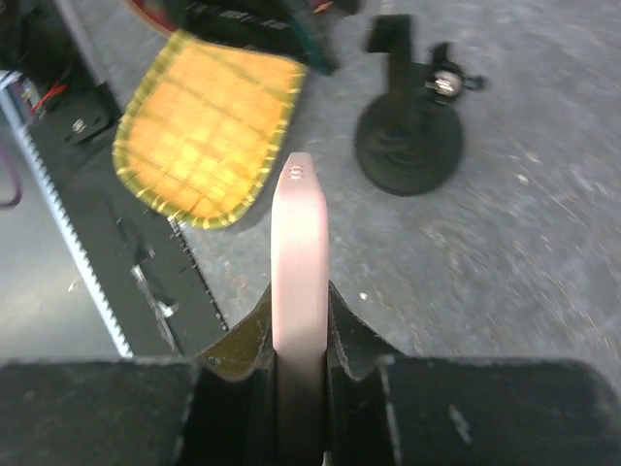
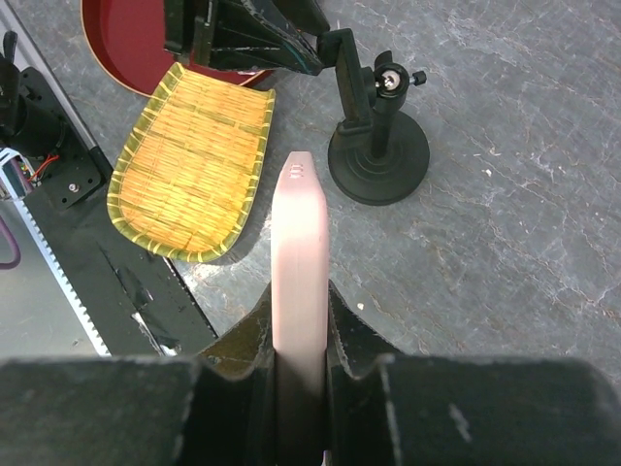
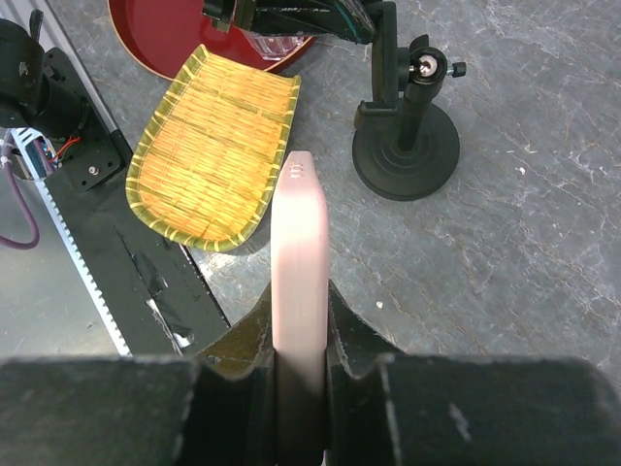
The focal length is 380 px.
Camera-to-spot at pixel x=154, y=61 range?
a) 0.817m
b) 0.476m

b

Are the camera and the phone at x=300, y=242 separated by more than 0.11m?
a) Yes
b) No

b

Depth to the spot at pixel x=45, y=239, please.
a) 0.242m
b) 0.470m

b

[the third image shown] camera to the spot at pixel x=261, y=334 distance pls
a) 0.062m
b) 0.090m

b

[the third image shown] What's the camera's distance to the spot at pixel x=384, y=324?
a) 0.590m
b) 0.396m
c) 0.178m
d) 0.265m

b

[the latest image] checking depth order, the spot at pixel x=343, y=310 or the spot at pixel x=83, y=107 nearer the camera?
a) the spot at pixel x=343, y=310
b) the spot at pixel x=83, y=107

a

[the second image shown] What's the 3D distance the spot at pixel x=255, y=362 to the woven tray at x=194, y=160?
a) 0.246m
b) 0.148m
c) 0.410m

c

